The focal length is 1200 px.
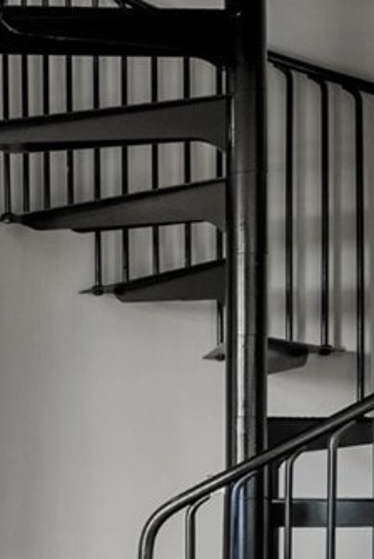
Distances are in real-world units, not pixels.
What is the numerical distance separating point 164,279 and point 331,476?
3.83ft

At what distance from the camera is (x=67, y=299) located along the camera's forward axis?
14.2 feet

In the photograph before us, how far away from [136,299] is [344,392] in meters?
0.76

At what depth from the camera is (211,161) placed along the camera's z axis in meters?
4.24

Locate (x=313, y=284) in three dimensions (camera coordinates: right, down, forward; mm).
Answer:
(422, 17, 4023)

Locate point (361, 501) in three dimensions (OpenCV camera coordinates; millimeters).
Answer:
(483, 613, 3262)

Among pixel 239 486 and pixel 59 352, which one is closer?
pixel 239 486

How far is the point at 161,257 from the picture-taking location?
427 centimetres

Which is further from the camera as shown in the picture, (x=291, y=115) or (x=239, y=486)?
(x=291, y=115)

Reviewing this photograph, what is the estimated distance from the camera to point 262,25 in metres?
3.49

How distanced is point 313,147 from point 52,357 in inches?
46.2

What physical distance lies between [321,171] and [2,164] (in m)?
1.11

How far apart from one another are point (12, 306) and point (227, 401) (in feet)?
3.74

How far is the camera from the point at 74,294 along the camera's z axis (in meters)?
4.32

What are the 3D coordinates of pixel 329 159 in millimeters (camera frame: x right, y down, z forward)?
(475, -397, 4032)

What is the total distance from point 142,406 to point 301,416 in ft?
1.93

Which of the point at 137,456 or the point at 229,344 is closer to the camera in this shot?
the point at 229,344

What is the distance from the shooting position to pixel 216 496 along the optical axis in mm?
3996

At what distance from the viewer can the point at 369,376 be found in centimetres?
386

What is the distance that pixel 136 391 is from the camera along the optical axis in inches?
168

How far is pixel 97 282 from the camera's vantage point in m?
4.23
